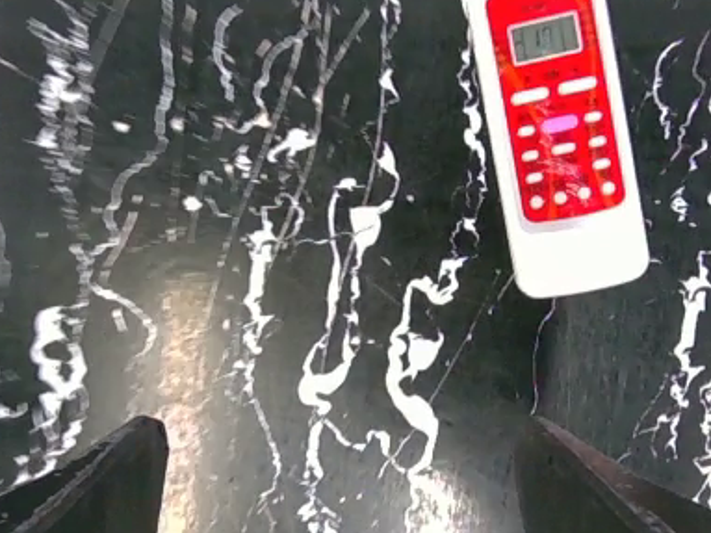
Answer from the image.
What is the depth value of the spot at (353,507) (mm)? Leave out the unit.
327
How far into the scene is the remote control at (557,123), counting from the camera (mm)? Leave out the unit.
302
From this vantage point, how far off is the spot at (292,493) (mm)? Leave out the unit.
331
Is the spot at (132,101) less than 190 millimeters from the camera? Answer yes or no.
no
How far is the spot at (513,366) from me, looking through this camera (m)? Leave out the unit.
0.320
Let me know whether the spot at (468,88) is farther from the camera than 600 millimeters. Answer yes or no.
no
